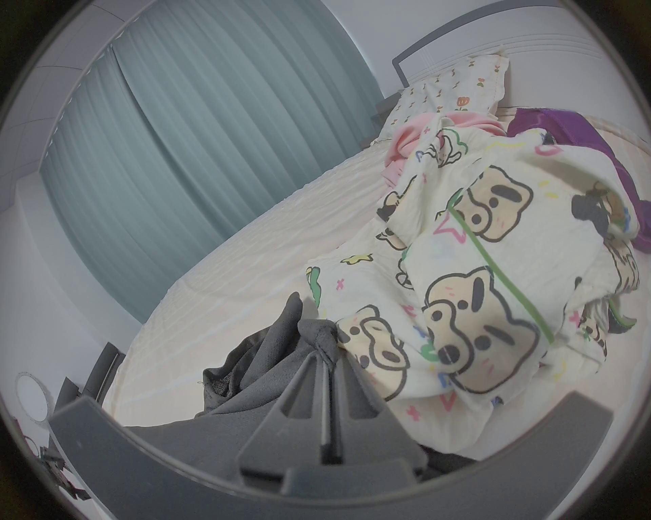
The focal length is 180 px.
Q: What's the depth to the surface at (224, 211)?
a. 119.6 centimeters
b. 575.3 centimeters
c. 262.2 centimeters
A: a
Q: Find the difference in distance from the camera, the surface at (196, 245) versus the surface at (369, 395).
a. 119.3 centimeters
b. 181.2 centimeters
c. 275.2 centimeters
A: a
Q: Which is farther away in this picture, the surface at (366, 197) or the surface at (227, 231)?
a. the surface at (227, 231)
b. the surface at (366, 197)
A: a
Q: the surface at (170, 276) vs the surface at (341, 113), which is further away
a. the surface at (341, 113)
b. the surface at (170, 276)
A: b
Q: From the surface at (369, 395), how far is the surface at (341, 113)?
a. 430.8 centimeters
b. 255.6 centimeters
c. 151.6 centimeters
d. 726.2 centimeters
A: c
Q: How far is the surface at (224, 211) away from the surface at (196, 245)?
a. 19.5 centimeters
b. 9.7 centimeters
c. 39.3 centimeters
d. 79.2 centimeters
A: c
